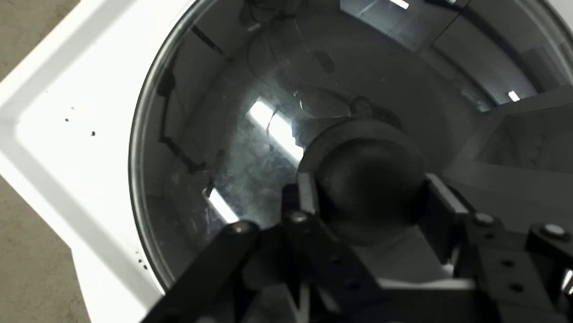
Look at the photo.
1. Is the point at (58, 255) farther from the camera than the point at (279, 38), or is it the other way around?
The point at (58, 255).
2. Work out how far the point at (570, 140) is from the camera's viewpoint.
190 millimeters.
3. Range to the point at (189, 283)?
95 millimeters.
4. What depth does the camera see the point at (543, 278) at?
114 millimeters.
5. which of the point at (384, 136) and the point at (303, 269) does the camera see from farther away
The point at (384, 136).
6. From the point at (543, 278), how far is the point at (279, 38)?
163 millimeters.
